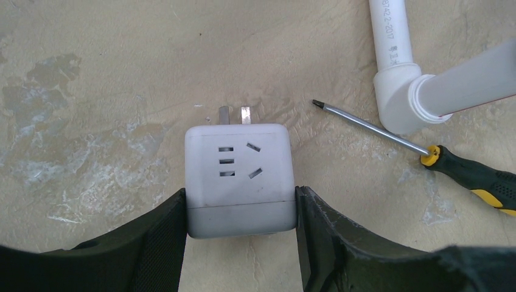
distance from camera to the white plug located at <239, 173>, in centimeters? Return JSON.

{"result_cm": 13.4}

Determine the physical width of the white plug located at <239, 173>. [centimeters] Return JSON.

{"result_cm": 5.6}

